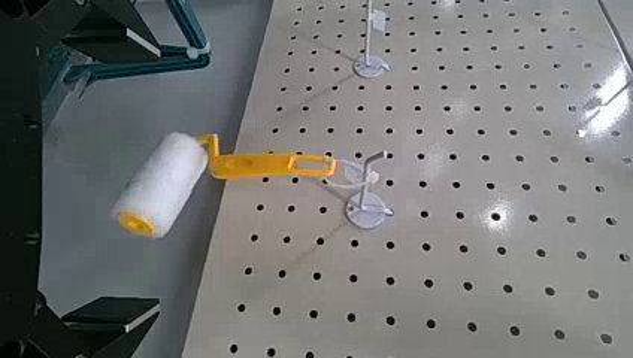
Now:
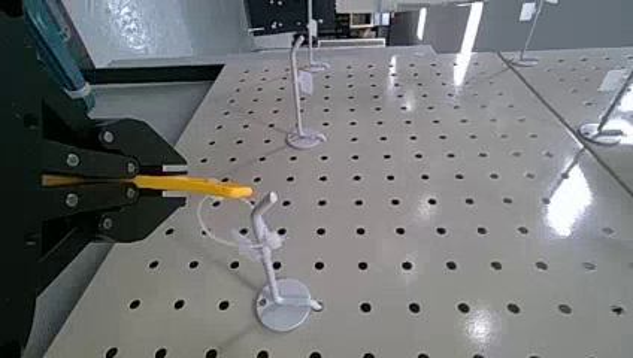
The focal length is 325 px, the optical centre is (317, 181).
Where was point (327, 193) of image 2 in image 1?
[393, 122]
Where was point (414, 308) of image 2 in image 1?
[459, 215]
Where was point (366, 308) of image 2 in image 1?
[424, 214]
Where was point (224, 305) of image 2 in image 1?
[323, 209]
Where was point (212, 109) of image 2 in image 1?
[279, 33]
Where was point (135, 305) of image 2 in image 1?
[260, 207]
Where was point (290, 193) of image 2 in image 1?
[362, 121]
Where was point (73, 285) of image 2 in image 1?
[203, 191]
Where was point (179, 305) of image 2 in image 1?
[291, 208]
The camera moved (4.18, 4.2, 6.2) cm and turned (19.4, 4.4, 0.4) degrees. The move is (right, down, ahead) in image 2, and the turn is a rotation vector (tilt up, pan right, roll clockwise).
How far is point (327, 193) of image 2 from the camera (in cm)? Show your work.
In image 1: (393, 122)
Lens distortion: small
Corrected for the turn = (393, 122) rotated by (-19.4, -4.4, -0.4) degrees = (367, 233)
Disparity in x = 367 - 327 = 40 px
Pixels from centre = 367 - 317 = 50 px
Depth = (focal length * move right - pixels from centre * move ahead) / disparity = (325 * 4.18 - 50 * 6.2) / 40 = (1358.5 - 310) / 40 = 1048.5 / 40 = 26.2 cm
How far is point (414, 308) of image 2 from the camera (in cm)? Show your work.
In image 1: (459, 215)
Lens distortion: small
Corrected for the turn = (459, 215) rotated by (-19.4, -4.4, -0.4) degrees = (443, 331)
Disparity in x = 443 - 414 = 29 px
Pixels from centre = 443 - 317 = 126 px
Depth = (focal length * move right - pixels from centre * move ahead) / disparity = (325 * 4.18 - 126 * 6.2) / 29 = (1358.5 - 781.2) / 29 = 577.3 / 29 = 19.9 cm
